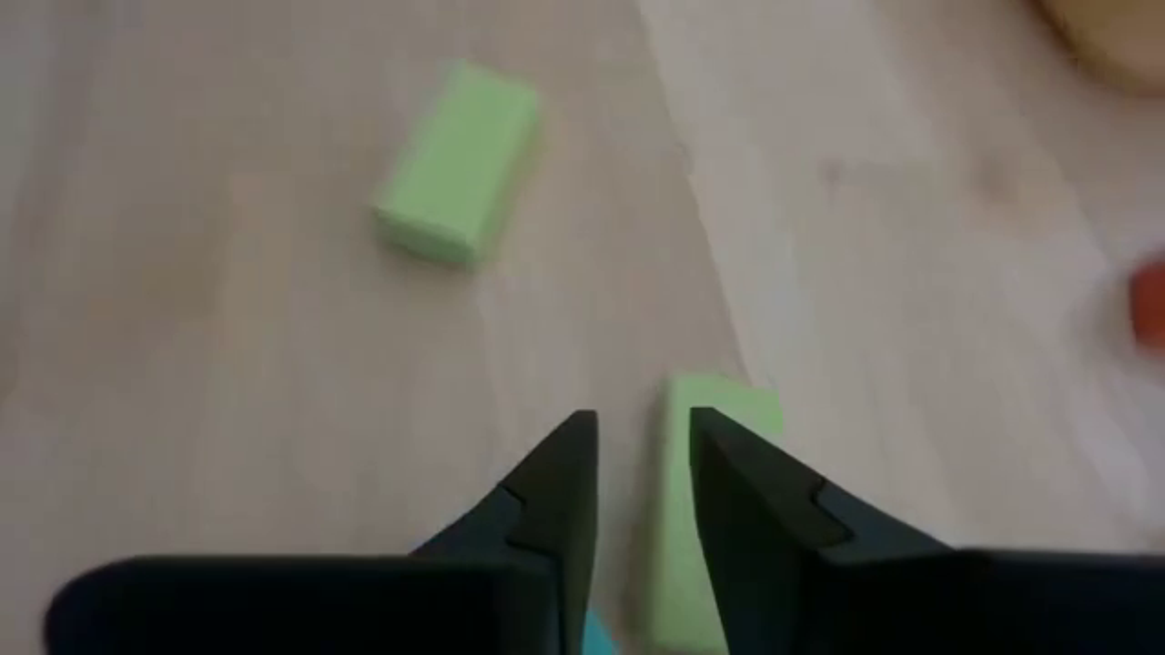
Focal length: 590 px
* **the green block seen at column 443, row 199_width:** 30 millimeters
